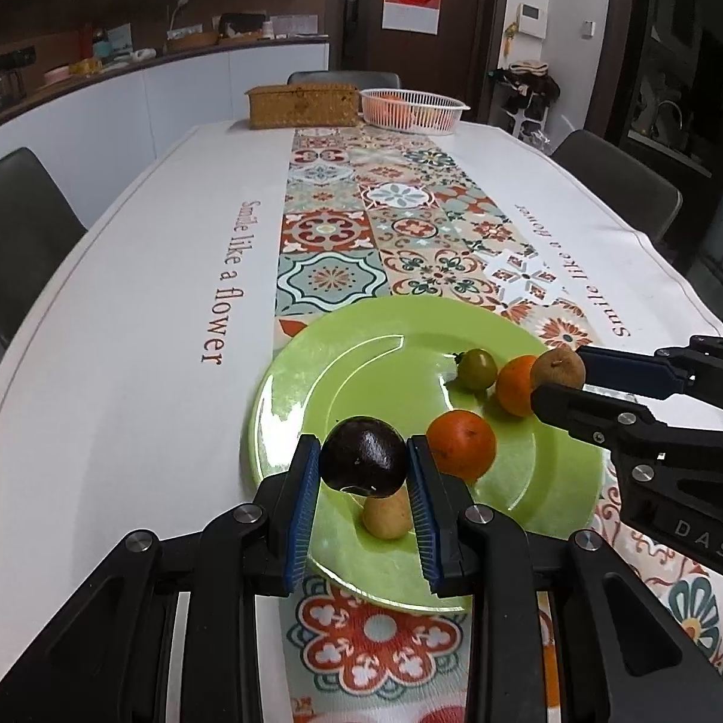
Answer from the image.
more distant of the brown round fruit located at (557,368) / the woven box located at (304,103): The woven box.
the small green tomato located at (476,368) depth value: 23.0 cm.
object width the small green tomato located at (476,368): 2.8 cm.
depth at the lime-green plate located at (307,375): 23.1 cm.
